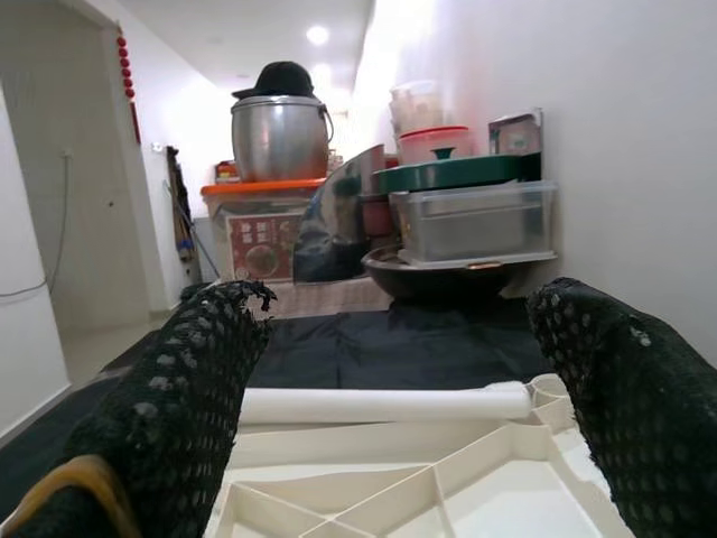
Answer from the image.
Q1. How far are the point at (686,77) and the point at (183,372) from each other? I need it in inches. Just the number.
A1. 26.5

Q2. How far are the point at (372,480) and the point at (485,420) from each other? I need it in inches. Just the number.
A2. 4.9

Q3. How far are the point at (617,488) and the point at (418,160) from each other? I need it in inches. Just the number.
A3. 46.6

